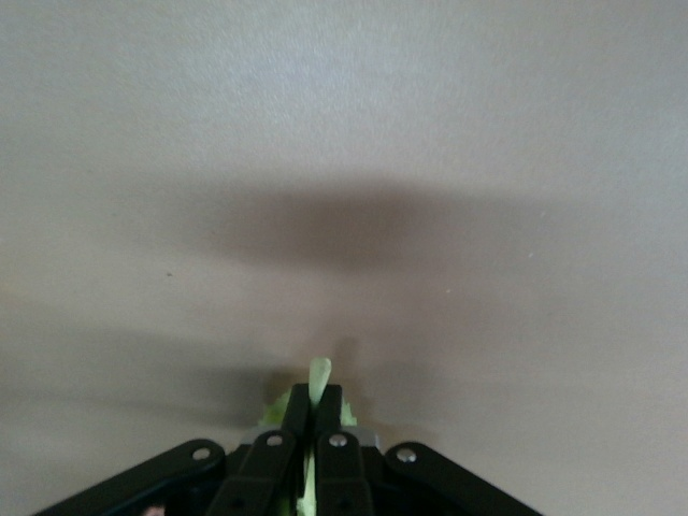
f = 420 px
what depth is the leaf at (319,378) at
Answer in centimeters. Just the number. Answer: 16.0
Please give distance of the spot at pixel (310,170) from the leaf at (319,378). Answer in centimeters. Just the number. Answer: 8.0
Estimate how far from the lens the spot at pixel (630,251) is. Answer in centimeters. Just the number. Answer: 16.5
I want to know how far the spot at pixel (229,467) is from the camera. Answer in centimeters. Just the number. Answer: 11.4
